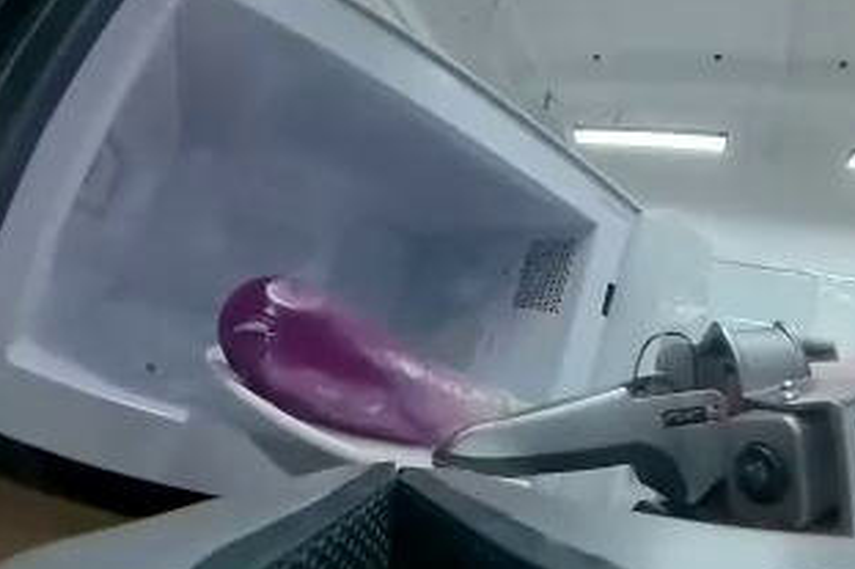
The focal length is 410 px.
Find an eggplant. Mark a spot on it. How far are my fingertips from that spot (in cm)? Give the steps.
Where the fingertips would meet: pixel (438, 443), depth ≈ 11.0 cm
Eggplant: pixel (334, 364), depth ≈ 14.7 cm
Ahead = object depth − fingertip depth = 14.7 − 11.0 = 3.7 cm
Right of the fingertips ≈ -3.6 cm
Down from the fingertips ≈ -1.3 cm
Total distance = √(ahead² + right² + down²) = √(3.7² + (-3.6)² + (-1.3)²) = 5.3 cm
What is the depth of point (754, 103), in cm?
283.4
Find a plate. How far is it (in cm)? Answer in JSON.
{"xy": [251, 397], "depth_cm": 13.2}
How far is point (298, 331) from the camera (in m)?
0.143
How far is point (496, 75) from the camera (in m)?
3.507
